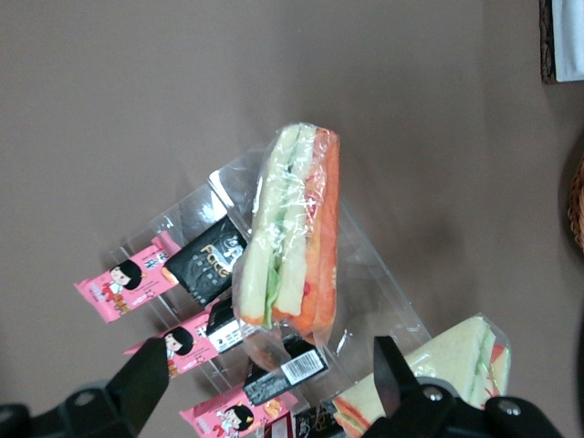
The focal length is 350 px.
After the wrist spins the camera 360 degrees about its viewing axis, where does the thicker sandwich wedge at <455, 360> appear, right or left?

right

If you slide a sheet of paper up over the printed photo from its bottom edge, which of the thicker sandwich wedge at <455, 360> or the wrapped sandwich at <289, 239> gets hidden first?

the thicker sandwich wedge

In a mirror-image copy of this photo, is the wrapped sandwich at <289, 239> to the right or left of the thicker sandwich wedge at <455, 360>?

right

